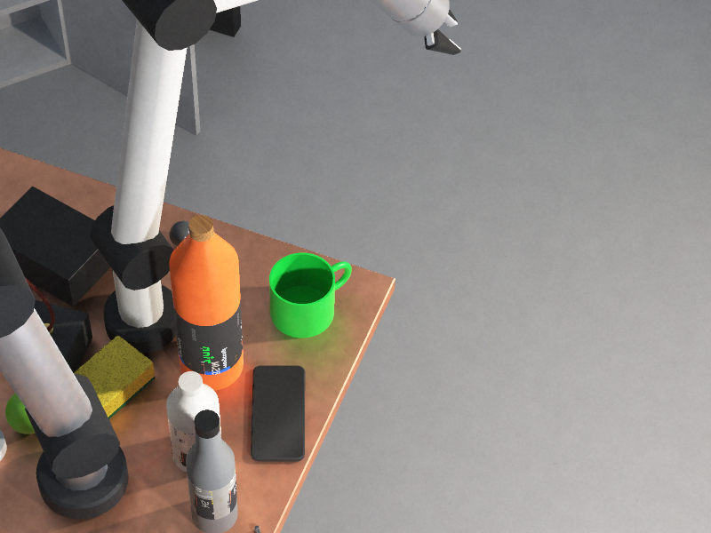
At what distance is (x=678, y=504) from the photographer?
9.746 ft

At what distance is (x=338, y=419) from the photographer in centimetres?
305.9

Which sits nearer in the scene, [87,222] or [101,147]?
[87,222]

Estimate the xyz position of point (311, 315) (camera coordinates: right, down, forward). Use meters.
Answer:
(-0.061, 0.068, 2.195)

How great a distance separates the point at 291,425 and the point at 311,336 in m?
0.152

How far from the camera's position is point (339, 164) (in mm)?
3447

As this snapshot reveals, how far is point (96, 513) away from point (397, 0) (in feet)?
2.509

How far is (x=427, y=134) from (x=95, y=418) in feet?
5.592

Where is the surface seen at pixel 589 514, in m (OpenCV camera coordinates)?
(0.435, 0.461, 2.951)

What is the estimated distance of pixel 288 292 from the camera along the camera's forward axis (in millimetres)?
2276

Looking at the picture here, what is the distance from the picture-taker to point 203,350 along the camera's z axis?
2099 millimetres

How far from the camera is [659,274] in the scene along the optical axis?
3.293m

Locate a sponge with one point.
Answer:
[117, 374]

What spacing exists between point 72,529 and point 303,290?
48.1 cm

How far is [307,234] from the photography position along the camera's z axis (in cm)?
332.9

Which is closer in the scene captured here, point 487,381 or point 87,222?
point 87,222

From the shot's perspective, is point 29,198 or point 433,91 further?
point 433,91

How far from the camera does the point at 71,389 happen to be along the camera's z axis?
1874 millimetres

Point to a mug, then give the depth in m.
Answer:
(304,293), 2.276 m
